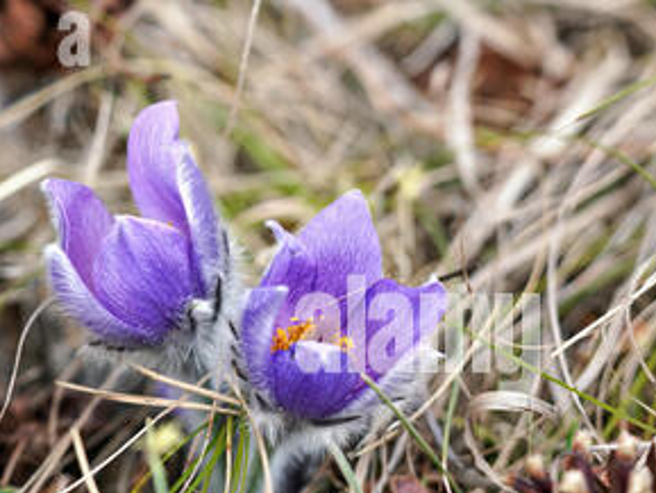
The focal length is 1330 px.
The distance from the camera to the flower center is 11.2 in.
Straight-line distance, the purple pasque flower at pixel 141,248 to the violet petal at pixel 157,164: 0.8 in.
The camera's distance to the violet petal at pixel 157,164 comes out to 11.0 in.
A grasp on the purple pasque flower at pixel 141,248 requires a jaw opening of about 1.4 in.
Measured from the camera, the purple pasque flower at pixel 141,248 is 10.6 in away.
